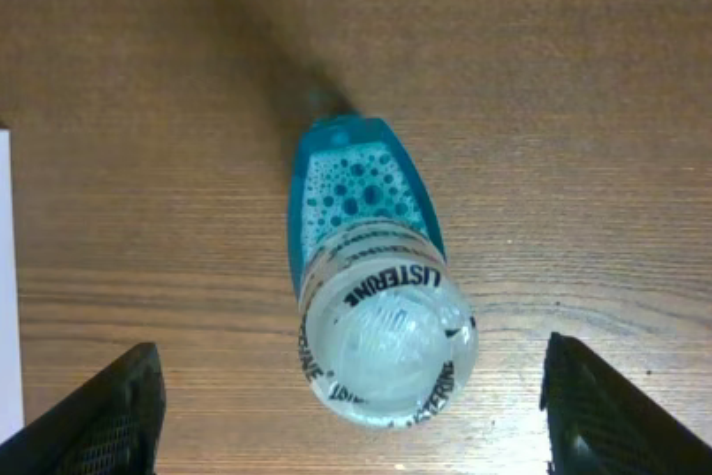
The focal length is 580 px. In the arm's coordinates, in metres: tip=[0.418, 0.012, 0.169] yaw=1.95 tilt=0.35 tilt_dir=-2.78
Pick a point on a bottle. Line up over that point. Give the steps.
Bottle: at (386, 332)
Going straight down, the gripper lands at: (331, 368)
Offset right in the picture: about 0.009 m
Offset up in the picture: about 0.006 m
Picture right, in the arm's axes = (cos(yaw), sin(yaw)) = (cos(1.95), sin(1.95)) = (-0.370, 0.929)
Picture up, in the arm's axes = (-sin(yaw), cos(yaw)) = (-0.929, -0.370)
Move = offset right * picture right + offset up * picture up = 0.009 * (-0.370, 0.929) + 0.006 * (-0.929, -0.370) = (-0.009, 0.006) m
New position = tip + move = (0.418, 0.012) + (-0.009, 0.006) = (0.409, 0.018) m
Distance to move = sqrt((-0.009)^2 + 0.006^2) = 0.011 m
Lined up already (within 0.02 m)? 0.011 < 0.02, so yes
